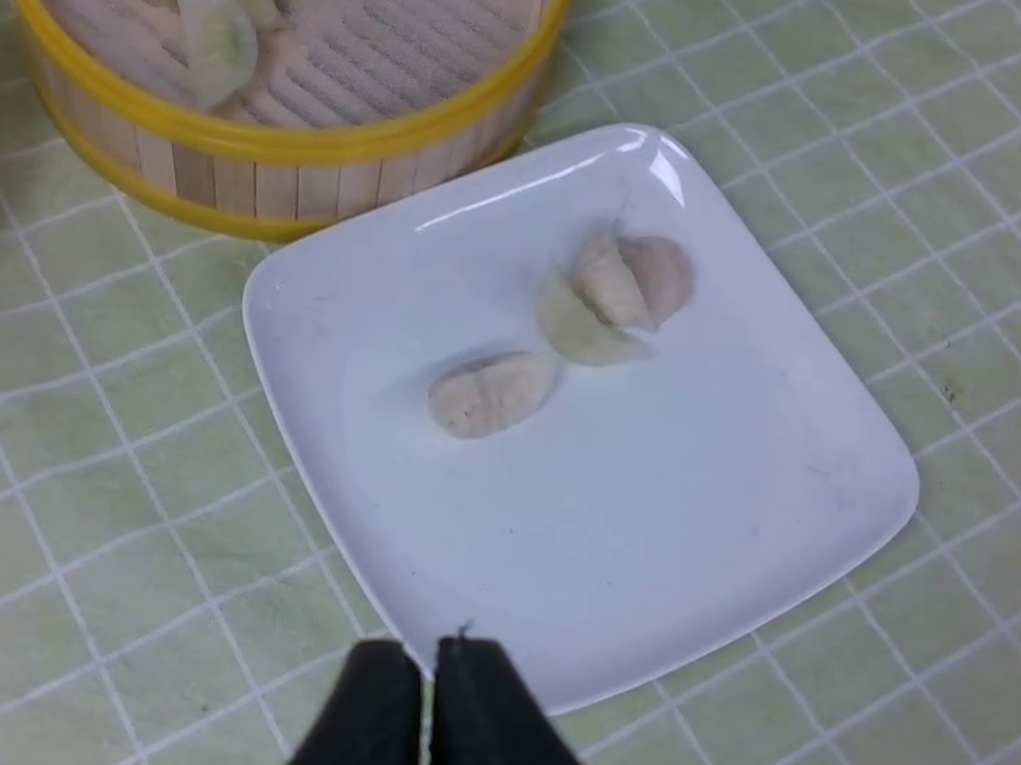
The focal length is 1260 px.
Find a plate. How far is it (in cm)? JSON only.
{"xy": [600, 537], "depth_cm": 52.6}
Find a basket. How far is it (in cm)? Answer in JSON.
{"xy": [251, 180], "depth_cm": 53.9}
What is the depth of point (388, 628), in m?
0.484
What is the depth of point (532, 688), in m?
0.494
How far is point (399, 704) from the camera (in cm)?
9.9
